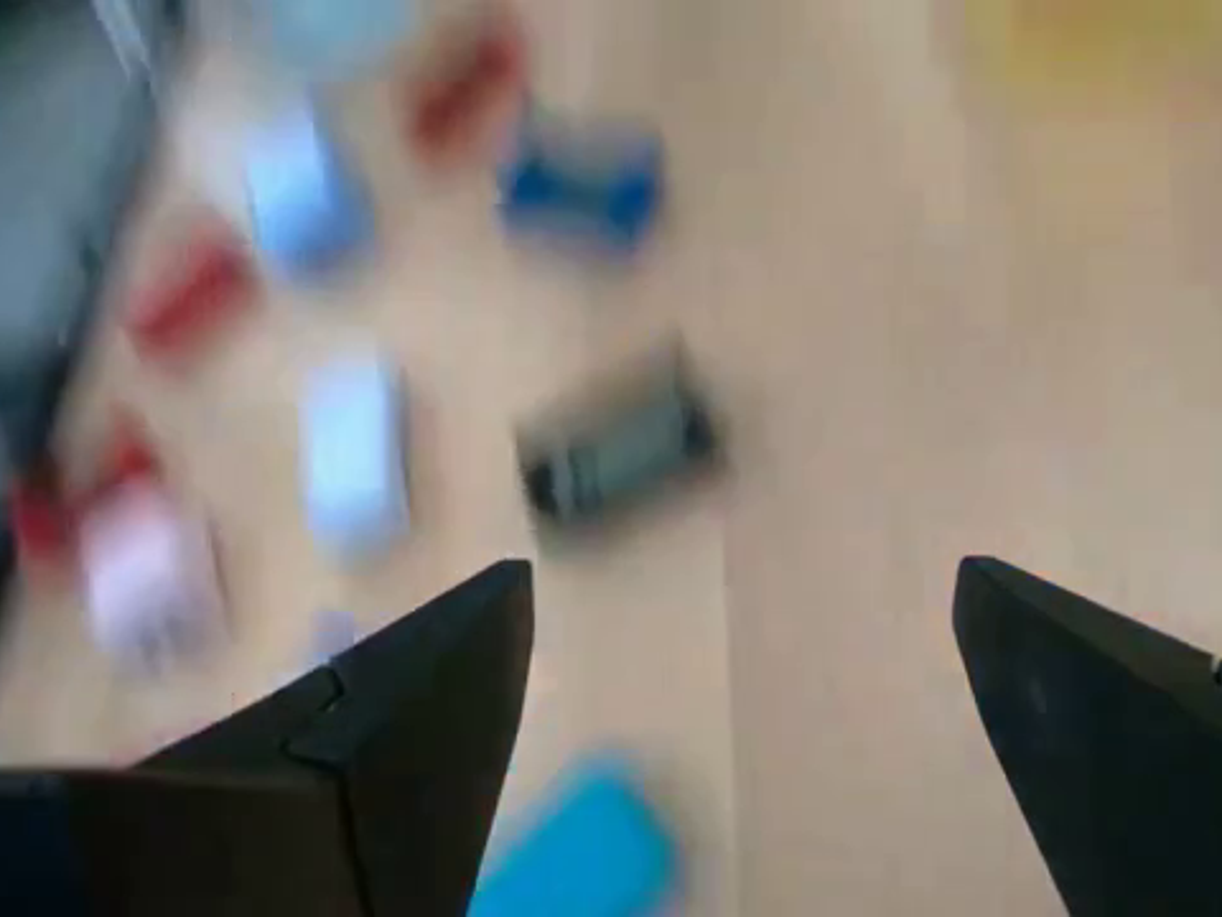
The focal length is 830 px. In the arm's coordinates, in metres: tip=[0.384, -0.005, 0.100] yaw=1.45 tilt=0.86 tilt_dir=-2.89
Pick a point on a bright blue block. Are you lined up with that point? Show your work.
Bright blue block: at (586, 867)
Spot straight below the gripper: (893, 704)
Error right in the image ≈ -0.076 m
Error up in the image ≈ -0.037 m
Image right, in the arm's axes = (cos(yaw), sin(yaw)) = (cos(1.45), sin(1.45)) = (0.121, 0.993)
Image up, in the arm's axes = (-sin(yaw), cos(yaw)) = (-0.993, 0.121)
Move = error right · image right + error up · image up = -0.076 · (0.121, 0.993) + (-0.037) · (-0.993, 0.121) = (0.028, -0.080) m
Target = tip + move = (0.384, -0.005) + (0.028, -0.080) = (0.412, -0.085) m
Distance to move = √(0.028² + (-0.080)²) = 0.085 m
Lined up (within 0.02 m)? 0.085 ≥ 0.02, so no
